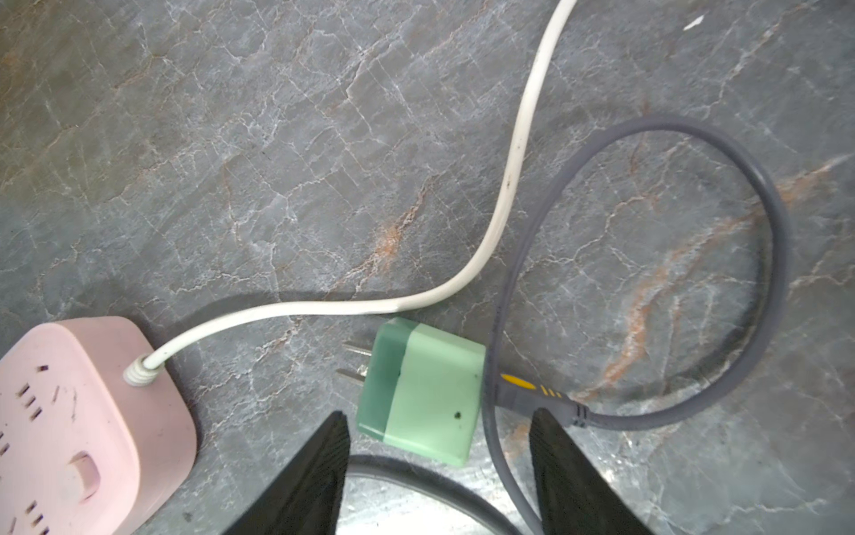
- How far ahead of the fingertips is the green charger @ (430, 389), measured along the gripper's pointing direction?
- 1.6 centimeters
